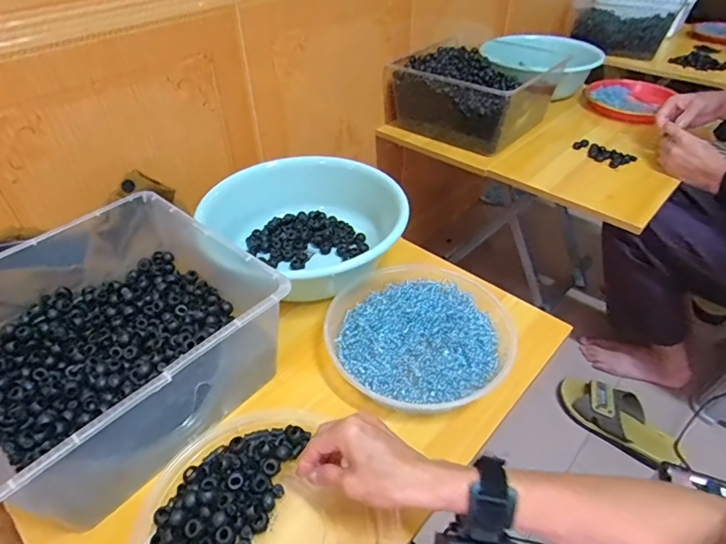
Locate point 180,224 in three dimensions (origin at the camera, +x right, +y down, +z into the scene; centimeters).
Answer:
(-23.0, -6.1, 57.1)

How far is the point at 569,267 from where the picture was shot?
1.29 m

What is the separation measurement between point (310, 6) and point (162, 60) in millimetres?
488

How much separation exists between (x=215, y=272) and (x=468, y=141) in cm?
66.6

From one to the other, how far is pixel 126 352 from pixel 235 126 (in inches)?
16.82

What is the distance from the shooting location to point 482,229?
5.508 ft

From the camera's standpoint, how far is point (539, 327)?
635 mm

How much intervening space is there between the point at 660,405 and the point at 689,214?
45.2 cm

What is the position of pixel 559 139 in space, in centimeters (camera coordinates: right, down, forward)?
(47.7, -32.4, 112.5)

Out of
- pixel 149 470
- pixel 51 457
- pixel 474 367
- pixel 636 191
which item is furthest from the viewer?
pixel 636 191

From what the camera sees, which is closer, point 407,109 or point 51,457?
point 51,457

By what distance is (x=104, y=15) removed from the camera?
0.57 m

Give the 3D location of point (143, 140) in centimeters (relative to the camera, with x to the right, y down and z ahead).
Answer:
(-33.2, -20.0, 68.1)

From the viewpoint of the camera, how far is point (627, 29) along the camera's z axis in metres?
1.35

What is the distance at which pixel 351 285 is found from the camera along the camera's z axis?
0.64m

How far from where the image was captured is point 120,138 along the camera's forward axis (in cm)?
65.7

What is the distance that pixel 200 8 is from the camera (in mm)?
644

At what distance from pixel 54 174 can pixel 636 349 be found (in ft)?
3.97

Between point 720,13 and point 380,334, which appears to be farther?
point 720,13

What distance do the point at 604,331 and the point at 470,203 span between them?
0.60 metres

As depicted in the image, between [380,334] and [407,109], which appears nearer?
[380,334]

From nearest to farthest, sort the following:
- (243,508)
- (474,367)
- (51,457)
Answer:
1. (51,457)
2. (243,508)
3. (474,367)

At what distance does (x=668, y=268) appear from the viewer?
35.92 inches
